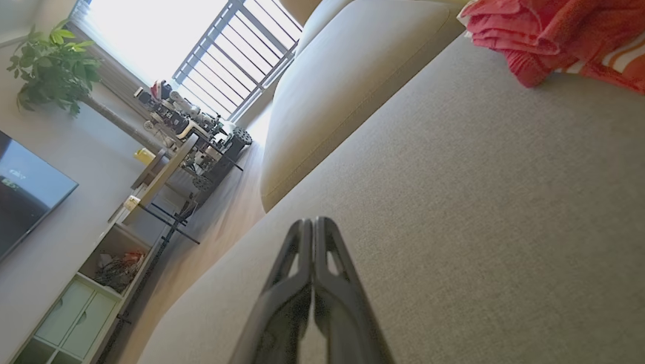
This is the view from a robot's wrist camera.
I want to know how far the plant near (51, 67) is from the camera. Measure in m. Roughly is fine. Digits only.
3.16
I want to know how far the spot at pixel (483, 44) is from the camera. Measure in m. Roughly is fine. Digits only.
0.31
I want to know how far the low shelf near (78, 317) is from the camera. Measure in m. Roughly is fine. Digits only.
2.06
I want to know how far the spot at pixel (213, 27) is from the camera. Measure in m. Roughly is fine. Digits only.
4.07
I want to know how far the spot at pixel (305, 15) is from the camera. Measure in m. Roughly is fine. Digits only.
2.95
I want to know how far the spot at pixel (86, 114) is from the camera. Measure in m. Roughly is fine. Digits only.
3.61
